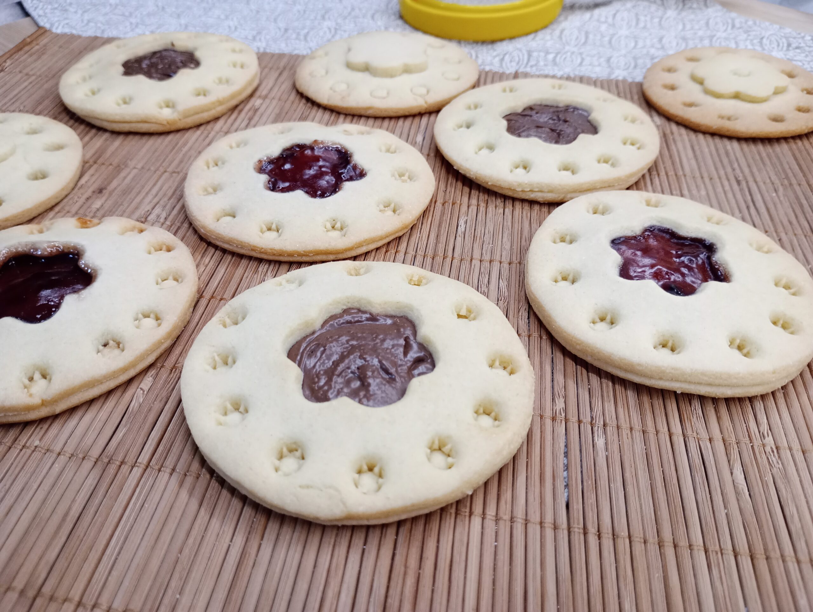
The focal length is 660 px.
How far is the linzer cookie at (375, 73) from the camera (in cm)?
29.1
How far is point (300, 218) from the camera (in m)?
0.22
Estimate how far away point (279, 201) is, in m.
0.22
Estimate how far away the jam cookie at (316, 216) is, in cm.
22.3
